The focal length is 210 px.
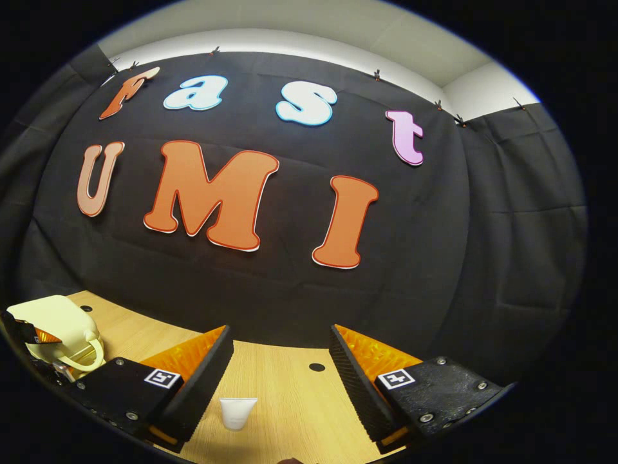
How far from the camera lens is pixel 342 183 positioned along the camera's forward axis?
0.556 meters

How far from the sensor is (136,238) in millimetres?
453

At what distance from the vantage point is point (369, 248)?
588 mm

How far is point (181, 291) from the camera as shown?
50.2 cm

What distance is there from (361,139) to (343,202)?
235mm

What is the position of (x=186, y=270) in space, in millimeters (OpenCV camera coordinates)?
(-343, 123, 498)

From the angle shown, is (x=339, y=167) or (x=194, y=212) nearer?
(x=194, y=212)

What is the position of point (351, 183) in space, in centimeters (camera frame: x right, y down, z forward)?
(12.2, -15.2, 56.0)

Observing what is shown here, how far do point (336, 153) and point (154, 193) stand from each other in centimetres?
54.0

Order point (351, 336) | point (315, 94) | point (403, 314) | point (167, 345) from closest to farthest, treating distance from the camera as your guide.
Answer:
point (351, 336) < point (167, 345) < point (315, 94) < point (403, 314)

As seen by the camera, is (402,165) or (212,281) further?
(402,165)

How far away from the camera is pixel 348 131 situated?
0.550 m

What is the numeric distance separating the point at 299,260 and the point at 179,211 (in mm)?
363

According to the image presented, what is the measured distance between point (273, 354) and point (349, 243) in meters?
0.459

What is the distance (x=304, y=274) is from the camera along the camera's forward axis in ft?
1.846

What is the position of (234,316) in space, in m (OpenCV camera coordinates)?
(-0.216, 0.288, 0.542)

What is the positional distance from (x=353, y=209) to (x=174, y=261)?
537 mm

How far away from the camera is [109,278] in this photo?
1.430ft

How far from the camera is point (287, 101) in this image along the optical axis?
517mm

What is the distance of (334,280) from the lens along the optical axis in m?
0.580

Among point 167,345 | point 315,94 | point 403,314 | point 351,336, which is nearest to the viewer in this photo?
point 351,336

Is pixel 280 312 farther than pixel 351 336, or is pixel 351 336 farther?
pixel 280 312

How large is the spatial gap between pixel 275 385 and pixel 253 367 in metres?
0.097
